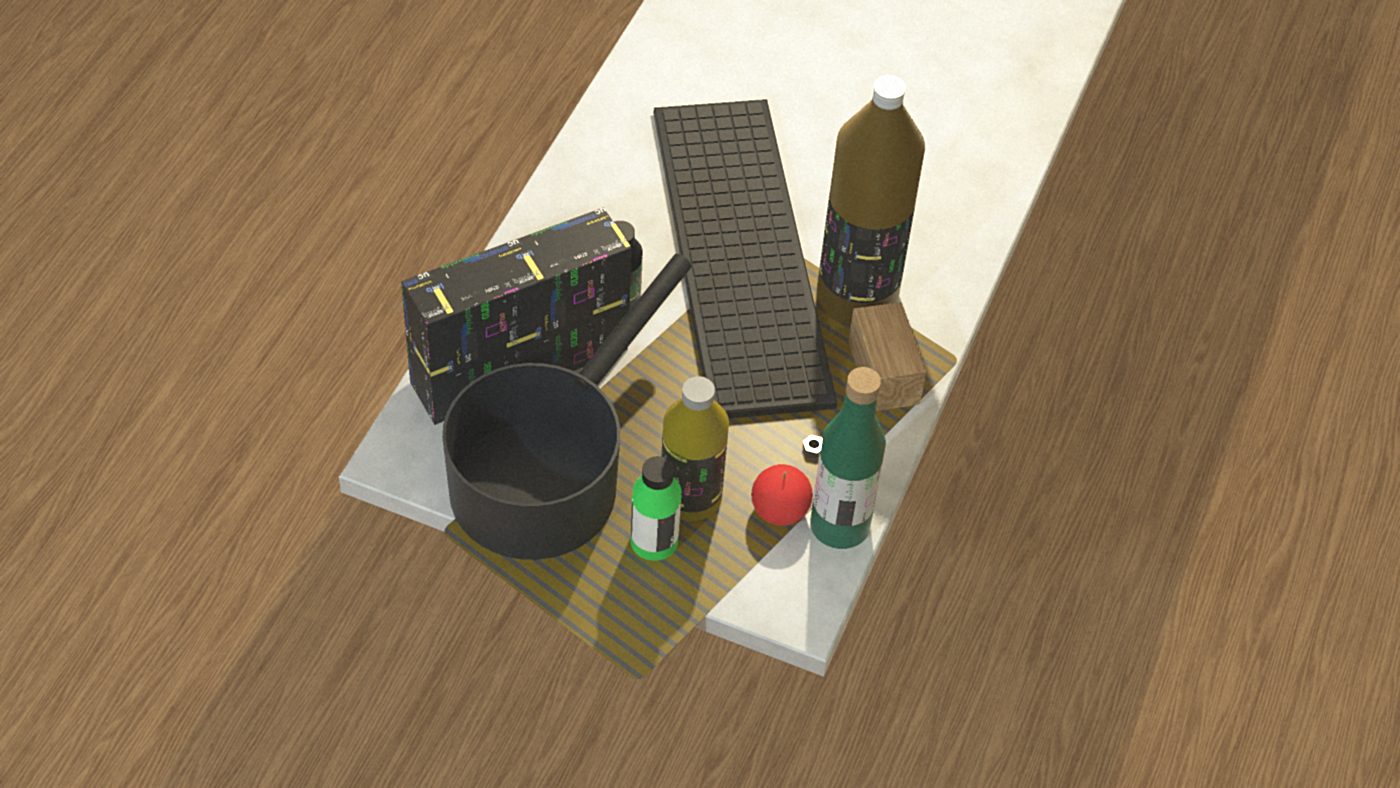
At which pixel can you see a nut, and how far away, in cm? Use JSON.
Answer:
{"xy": [809, 450], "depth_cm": 231.1}

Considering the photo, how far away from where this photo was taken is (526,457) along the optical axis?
2.297m

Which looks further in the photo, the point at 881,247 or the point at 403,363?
the point at 403,363

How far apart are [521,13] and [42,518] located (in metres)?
1.182

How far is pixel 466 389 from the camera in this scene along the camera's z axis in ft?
7.319

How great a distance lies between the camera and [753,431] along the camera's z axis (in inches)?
91.91

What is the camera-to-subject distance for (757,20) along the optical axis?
2.700 metres

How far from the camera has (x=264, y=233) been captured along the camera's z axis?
3.458 meters

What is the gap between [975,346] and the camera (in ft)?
11.115

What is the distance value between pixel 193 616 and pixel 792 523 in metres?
1.115

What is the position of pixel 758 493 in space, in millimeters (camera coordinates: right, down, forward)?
(57, 97, 2236)

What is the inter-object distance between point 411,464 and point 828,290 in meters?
0.471

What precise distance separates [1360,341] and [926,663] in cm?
89.1

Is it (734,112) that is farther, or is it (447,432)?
(734,112)

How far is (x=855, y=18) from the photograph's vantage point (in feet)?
8.889

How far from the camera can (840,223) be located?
2316 mm

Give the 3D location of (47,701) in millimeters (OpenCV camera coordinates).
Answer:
(-838, 395, 2960)

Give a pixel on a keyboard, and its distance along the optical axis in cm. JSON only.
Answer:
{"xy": [743, 259], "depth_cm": 245.5}

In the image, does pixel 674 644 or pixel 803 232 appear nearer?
pixel 674 644
